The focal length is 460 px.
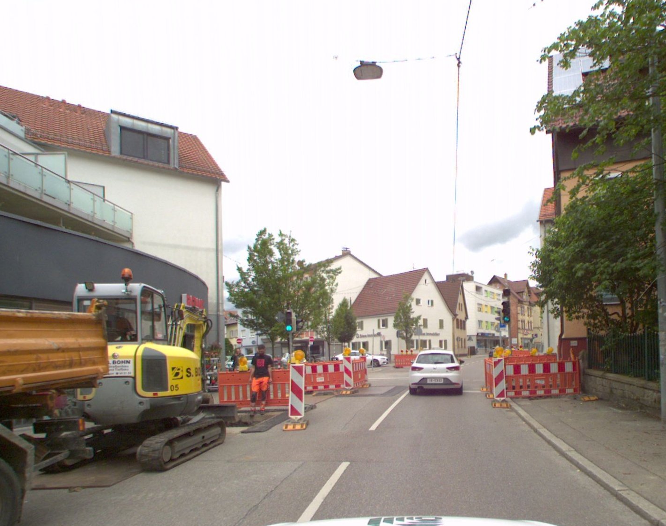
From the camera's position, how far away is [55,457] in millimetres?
4386

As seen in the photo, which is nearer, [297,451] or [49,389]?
[49,389]

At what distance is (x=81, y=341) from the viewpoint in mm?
4721

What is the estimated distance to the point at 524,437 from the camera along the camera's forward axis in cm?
698

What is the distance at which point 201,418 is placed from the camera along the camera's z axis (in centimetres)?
810

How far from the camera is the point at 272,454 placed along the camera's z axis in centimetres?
657

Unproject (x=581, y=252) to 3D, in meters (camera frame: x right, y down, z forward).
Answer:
(4.70, -0.24, 8.21)

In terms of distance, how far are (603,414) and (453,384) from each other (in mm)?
5048

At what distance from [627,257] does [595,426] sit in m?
3.92

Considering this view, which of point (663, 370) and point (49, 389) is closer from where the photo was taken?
point (49, 389)

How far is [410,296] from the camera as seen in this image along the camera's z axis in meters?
47.9

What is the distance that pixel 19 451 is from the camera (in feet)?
13.3

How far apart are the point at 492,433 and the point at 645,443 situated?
2424 mm

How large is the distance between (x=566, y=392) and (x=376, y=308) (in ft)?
143

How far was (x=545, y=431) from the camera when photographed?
7089 mm

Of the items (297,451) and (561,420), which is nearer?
(297,451)

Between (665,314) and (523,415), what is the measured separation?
132 inches

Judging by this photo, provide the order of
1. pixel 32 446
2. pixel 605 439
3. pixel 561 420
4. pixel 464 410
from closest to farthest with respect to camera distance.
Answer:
pixel 32 446 < pixel 605 439 < pixel 561 420 < pixel 464 410

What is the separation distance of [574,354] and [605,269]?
624 centimetres

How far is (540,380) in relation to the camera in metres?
17.0

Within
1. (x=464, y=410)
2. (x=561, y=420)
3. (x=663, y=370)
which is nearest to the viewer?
(x=663, y=370)

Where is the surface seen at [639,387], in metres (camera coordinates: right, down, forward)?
(6.45, 2.52, 8.54)

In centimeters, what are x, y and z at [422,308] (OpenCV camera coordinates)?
(1064, 527, 5274)
